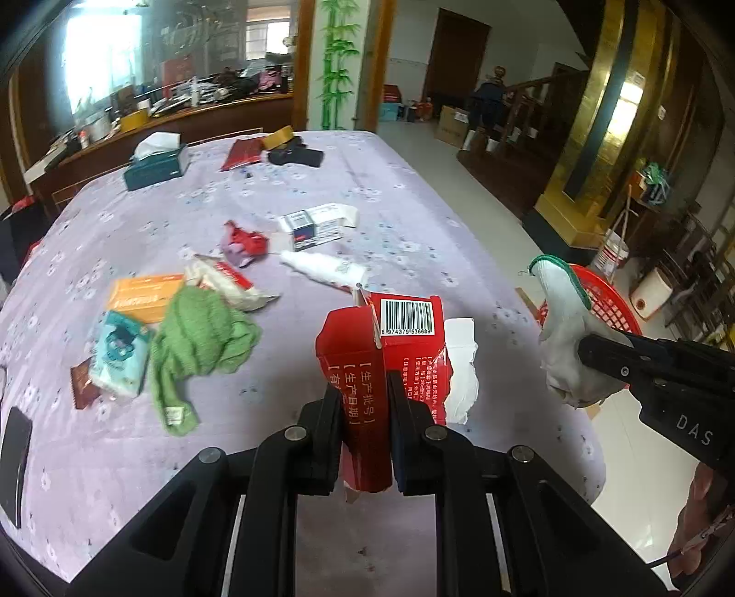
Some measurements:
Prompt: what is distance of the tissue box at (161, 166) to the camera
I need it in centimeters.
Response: 41.3 cm.

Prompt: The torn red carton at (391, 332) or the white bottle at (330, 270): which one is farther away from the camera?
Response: The white bottle.

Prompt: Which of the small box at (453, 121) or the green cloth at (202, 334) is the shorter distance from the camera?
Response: The green cloth.

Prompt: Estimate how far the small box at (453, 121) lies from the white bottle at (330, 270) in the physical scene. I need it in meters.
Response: 3.529 m.

